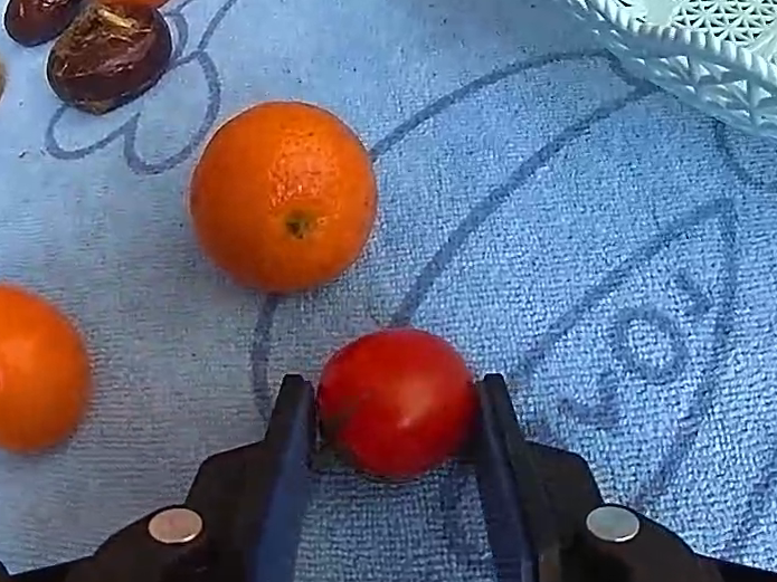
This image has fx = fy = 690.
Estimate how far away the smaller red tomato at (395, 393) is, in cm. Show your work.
Physical size ≈ 2.6 cm
Endpoints: (384, 331), (411, 478)
Apparent size = sqrt((411 - 384)^2 + (478 - 331)^2) = 149 px
Distance = focal length * physical size / apparent size = 690 * 2.6 / 149 = 12.0 cm
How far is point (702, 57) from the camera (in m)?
0.101
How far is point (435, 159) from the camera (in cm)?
16.7
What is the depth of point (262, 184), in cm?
12.9
